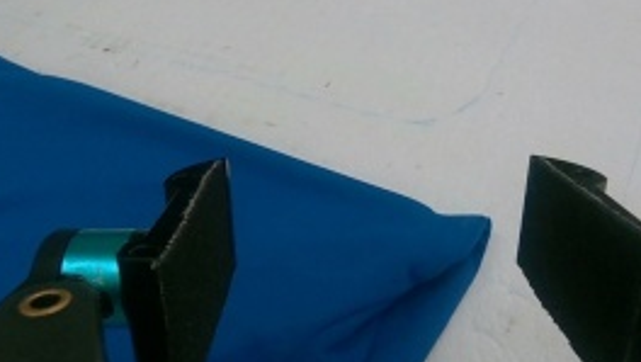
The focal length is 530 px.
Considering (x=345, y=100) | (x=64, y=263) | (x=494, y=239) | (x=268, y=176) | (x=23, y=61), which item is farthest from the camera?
(x=23, y=61)

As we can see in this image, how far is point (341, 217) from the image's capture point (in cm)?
20.6

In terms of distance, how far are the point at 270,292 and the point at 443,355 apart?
64 mm

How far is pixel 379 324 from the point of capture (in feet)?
0.579

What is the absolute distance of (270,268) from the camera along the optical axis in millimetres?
198

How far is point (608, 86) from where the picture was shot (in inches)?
9.70

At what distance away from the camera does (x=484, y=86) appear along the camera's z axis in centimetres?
25.9

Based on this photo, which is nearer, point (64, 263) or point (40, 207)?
point (64, 263)

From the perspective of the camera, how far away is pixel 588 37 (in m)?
0.273

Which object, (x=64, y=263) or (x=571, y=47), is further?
(x=571, y=47)

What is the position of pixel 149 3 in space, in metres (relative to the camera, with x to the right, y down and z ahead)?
(-0.119, -0.123, 0.372)

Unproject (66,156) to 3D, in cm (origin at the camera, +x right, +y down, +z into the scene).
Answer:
(-12.6, -1.2, 26.3)

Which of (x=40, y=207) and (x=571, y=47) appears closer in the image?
(x=40, y=207)

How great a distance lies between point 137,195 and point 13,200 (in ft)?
0.208

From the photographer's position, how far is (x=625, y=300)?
0.075m

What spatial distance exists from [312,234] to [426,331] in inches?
2.25

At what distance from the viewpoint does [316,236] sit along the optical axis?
20.2cm

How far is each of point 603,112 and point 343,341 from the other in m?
0.157

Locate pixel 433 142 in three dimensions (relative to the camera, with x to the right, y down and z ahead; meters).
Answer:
(0.051, -0.017, 0.238)

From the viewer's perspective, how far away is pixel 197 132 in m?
0.259

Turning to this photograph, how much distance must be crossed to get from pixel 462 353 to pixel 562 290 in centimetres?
8.7

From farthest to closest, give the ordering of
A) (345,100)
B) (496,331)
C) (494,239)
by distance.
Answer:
(345,100), (494,239), (496,331)

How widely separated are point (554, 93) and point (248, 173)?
147 mm
